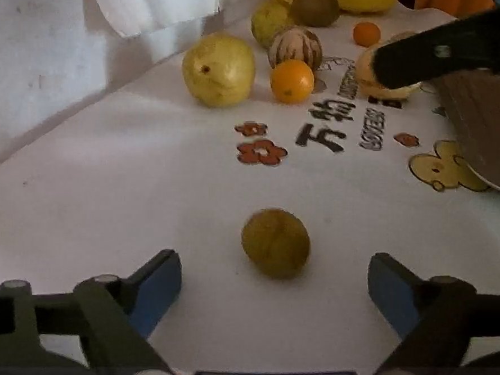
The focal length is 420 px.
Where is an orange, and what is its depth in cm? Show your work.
Position in the image: (291, 77)
Edge pixels: (289, 59), (295, 103)
Size in pixels = sqrt((295 - 289)^2 + (103 - 59)^2) = 44 px
Real size: about 3.4 cm
Depth = focal length * real size / size in pixels = 420 * 3.4 / 44 = 32.5 cm
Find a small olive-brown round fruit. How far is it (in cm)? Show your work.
Position in the image: (275, 236)
Edge pixels: (251, 216), (302, 267)
Size in pixels = sqrt((302 - 251)^2 + (267 - 216)^2) = 72 px
Real size: about 2.9 cm
Depth = focal length * real size / size in pixels = 420 * 2.9 / 72 = 16.9 cm
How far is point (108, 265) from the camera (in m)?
0.164
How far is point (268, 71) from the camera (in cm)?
37.7
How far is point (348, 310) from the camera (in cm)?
15.6
